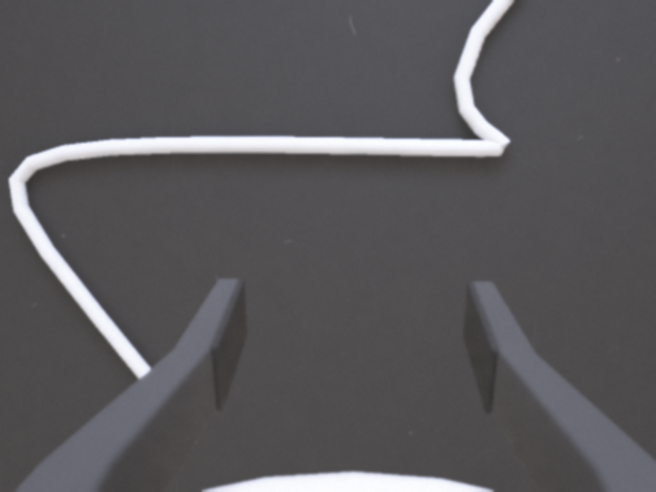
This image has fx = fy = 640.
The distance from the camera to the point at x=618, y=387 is 23.2 cm.
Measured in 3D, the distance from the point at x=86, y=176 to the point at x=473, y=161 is 15.3 cm.
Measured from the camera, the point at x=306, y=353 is 25.1 cm away.
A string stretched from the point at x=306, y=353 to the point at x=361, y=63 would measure 11.3 cm.
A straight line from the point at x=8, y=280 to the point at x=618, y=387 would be 24.3 cm long.
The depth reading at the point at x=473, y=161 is 23.8 cm.
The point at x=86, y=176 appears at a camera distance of 26.3 cm.
